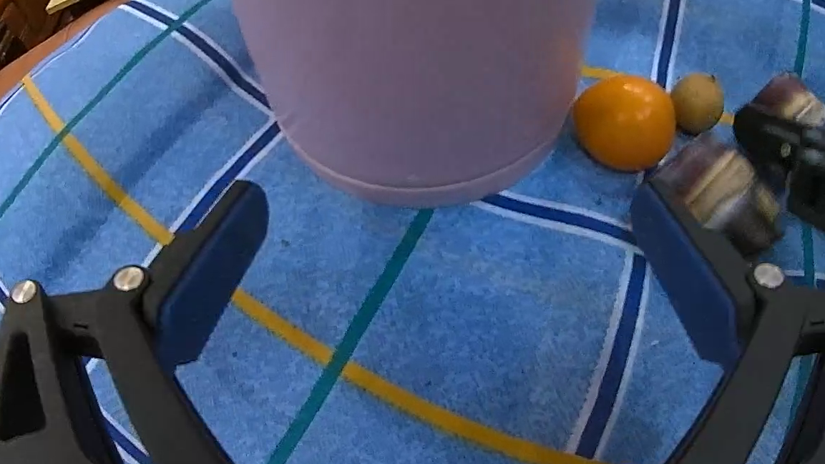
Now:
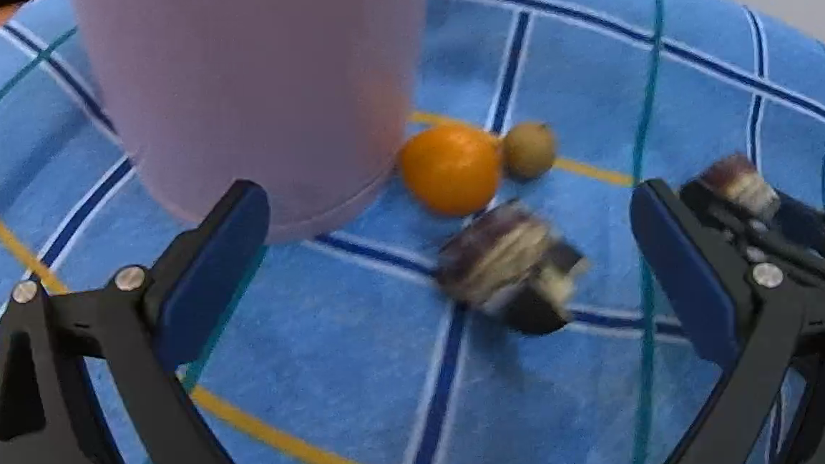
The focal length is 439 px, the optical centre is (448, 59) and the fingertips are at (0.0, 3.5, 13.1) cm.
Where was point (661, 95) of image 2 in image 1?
[812, 49]
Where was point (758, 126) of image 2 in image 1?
out of view
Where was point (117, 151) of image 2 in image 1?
[262, 118]
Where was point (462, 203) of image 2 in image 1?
[639, 156]
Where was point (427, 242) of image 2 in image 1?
[603, 197]
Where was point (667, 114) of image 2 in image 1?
[819, 70]
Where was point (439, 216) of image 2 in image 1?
[614, 172]
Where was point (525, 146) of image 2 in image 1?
[692, 100]
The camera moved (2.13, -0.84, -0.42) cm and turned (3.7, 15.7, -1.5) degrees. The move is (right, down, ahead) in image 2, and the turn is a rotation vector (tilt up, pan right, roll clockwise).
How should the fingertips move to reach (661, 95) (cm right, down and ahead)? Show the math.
In image 1: (812, 49)
Lens distortion: too large to triangulate
Depth by eye: about 21.5 cm
Right of the camera: about 11.4 cm
Down from the camera: about 1.9 cm
From the fingertips = (right, down, depth) - fingertips = (11.4, 1.9, 21.5) - (0.0, 3.5, 13.1) = (11.4, -1.6, 8.4) cm
Would the fingertips close on that exact spot? no
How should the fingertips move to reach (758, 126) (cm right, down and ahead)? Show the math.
In image 1: out of view, so can't triangulate
Depth by eye: about 21.2 cm
Right of the camera: about 18.5 cm
Down from the camera: about 4.0 cm
From the fingertips = (right, down, depth) - fingertips = (18.5, 4.0, 21.2) - (0.0, 3.5, 13.1) = (18.5, 0.5, 8.1) cm
Would the fingertips close on that exact spot? no
